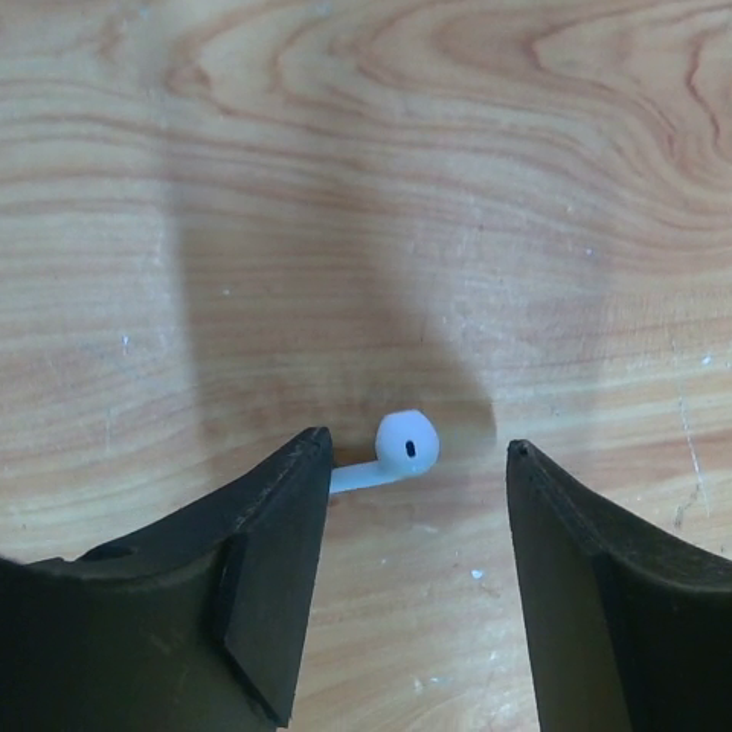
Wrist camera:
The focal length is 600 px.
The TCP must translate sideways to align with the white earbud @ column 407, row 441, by 0.1 cm left.
